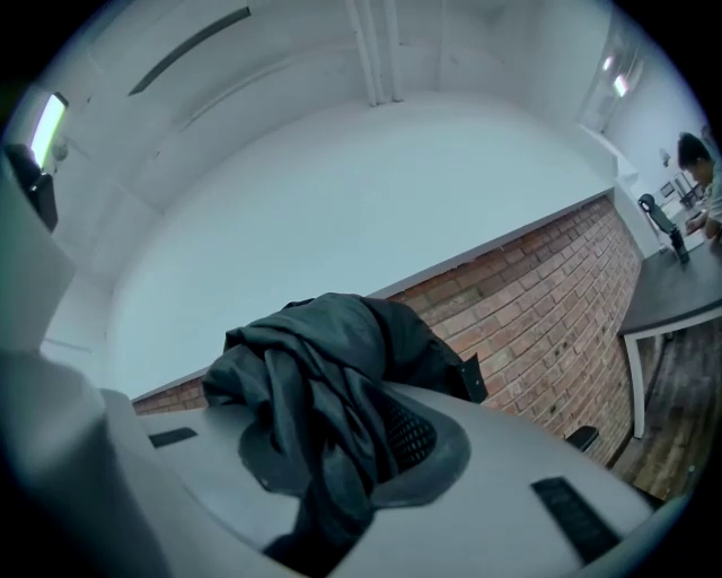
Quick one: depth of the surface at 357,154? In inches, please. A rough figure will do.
26
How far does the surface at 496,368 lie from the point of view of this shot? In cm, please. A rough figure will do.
43
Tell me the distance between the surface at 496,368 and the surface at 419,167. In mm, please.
777
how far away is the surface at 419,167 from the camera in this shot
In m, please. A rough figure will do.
0.57
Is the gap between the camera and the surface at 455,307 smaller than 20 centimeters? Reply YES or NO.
NO
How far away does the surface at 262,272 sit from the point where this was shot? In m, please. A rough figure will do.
0.51
